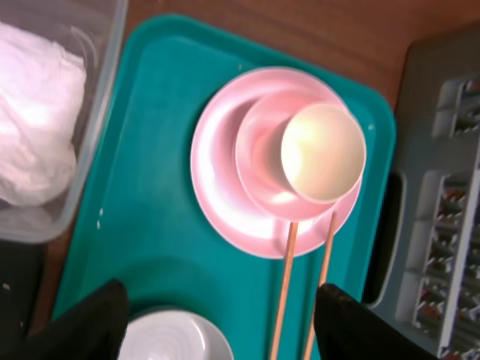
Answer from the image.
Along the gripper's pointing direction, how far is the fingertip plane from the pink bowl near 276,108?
The pink bowl near 276,108: 22.4 centimetres.
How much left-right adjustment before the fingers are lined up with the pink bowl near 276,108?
Approximately 4.9 centimetres to the right.
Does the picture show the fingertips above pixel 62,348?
Yes.
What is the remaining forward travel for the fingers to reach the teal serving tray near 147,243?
It's 17.6 centimetres.
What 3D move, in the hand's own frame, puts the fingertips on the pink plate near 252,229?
The hand-frame displacement from the fingertips to the pink plate near 252,229 is 2.9 centimetres to the right, 11.4 centimetres down and 20.0 centimetres forward.
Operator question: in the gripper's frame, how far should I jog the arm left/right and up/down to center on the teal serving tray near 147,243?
It's 7.0 centimetres to the left and 11.4 centimetres down in the gripper's frame.
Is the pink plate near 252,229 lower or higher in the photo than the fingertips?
In the photo, the pink plate near 252,229 appears higher than the fingertips.
